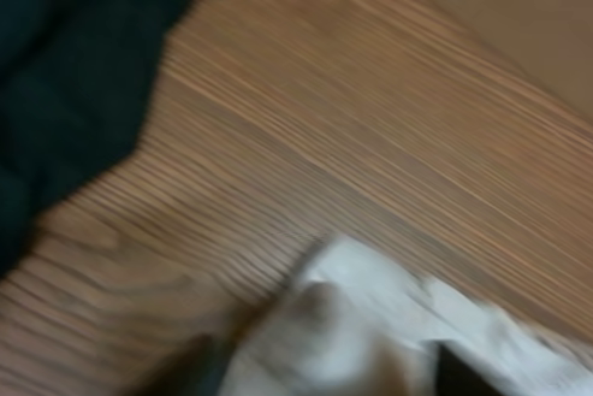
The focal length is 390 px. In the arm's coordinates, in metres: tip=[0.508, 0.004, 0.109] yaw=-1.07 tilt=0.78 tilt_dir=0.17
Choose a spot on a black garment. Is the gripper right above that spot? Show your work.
Black garment: at (51, 60)
Spot straight below the gripper: (260, 340)
Offset right in the image ~ -0.105 m
Offset up in the image ~ 0.124 m
Image right, in the arm's axes = (cos(yaw), sin(yaw)) = (cos(-1.07), sin(-1.07)) = (0.480, -0.877)
Image up, in the arm's axes = (-sin(yaw), cos(yaw)) = (0.877, 0.480)
Move = offset right * image right + offset up * image up = -0.105 * (0.480, -0.877) + 0.124 * (0.877, 0.480) = (0.058, 0.152) m
Goal = tip + move = (0.508, 0.004) + (0.058, 0.152) = (0.566, 0.156) m
Length of the move = sqrt(0.058**2 + 0.152**2) = 0.163 m
Lined up (within 0.02 m)? 0.163 >= 0.02, so no
